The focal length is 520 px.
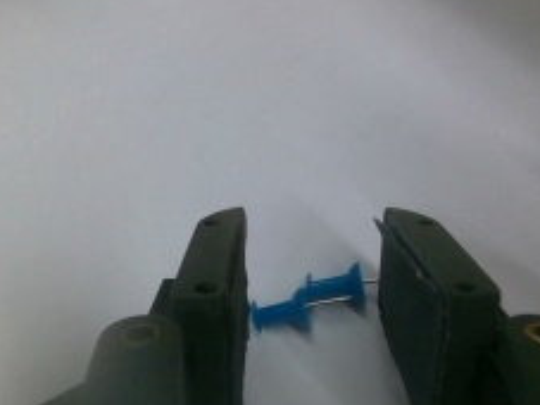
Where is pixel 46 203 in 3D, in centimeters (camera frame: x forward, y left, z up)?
(14.7, 6.4, 0.0)

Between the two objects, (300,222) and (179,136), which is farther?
(179,136)

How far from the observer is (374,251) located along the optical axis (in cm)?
12.3

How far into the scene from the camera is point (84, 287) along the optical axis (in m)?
0.131

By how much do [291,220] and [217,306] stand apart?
0.063 m

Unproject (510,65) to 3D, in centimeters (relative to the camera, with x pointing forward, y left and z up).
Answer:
(14.5, -6.7, 3.8)

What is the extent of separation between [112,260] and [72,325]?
1.9 centimetres

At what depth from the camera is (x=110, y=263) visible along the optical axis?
0.439 feet

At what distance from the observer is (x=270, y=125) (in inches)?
5.84

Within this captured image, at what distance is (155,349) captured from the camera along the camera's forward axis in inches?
2.55

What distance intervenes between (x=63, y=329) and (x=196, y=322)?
0.070 m

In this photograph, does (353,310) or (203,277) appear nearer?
(203,277)

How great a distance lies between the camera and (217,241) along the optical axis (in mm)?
86

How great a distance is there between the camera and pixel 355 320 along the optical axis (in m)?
0.115

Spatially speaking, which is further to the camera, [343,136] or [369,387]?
[343,136]

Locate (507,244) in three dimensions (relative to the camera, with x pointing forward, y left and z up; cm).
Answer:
(11.8, -5.5, -1.0)

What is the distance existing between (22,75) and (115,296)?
0.310ft

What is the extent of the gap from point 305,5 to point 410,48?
0.039 m

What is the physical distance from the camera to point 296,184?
0.136 metres

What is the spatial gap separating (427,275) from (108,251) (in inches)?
3.55

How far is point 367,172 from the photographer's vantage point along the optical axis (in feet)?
0.441

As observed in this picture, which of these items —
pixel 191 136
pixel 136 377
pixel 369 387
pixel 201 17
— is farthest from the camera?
pixel 201 17

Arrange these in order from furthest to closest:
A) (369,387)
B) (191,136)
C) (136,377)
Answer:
1. (191,136)
2. (369,387)
3. (136,377)
